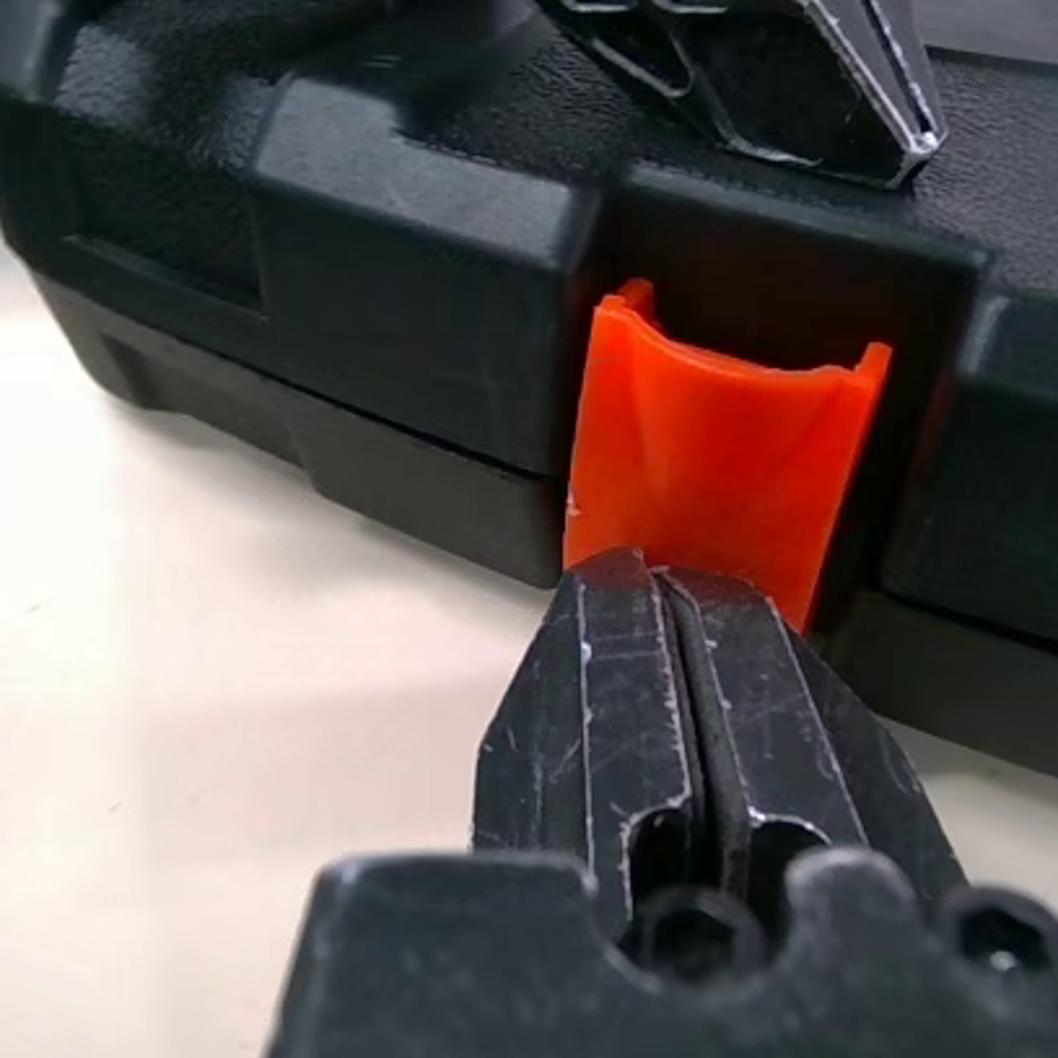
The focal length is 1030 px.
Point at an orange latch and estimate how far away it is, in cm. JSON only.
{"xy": [727, 444], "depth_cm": 9.0}
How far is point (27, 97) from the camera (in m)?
0.120
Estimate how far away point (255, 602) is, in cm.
13.8
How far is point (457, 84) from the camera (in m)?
0.112
